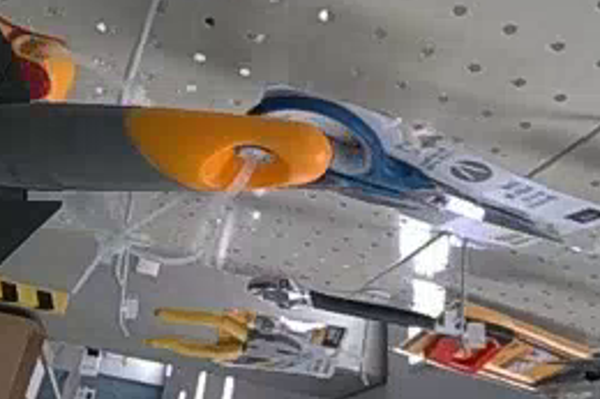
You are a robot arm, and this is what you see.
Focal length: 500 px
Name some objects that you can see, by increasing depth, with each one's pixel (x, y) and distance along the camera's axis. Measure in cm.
- black handled tool: [280, 291], 35.3 cm
- metal pegboard hook: [453, 319], 40.3 cm

